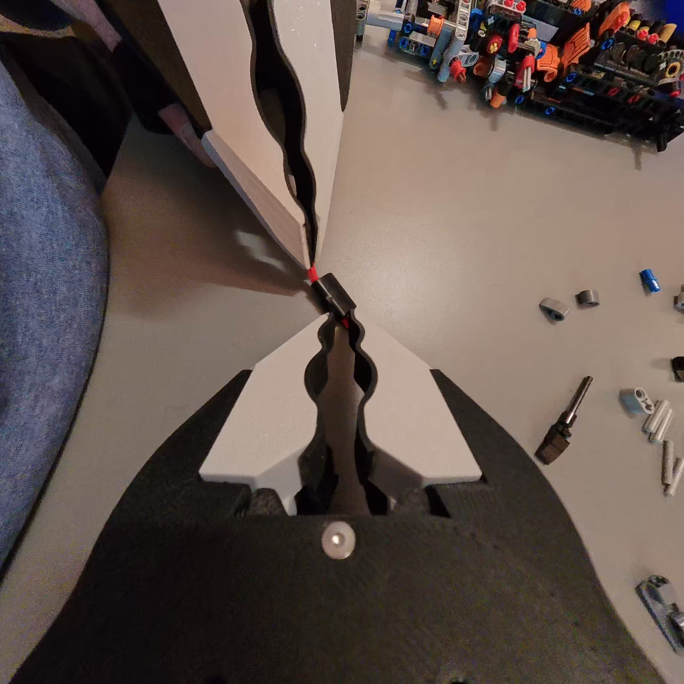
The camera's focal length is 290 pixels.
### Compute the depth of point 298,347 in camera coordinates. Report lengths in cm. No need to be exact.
10 centimetres

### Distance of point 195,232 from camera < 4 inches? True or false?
false

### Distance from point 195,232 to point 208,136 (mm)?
68 millimetres

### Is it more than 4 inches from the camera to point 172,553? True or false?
false

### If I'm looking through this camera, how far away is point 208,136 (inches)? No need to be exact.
4 inches

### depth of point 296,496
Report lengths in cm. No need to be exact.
14 centimetres

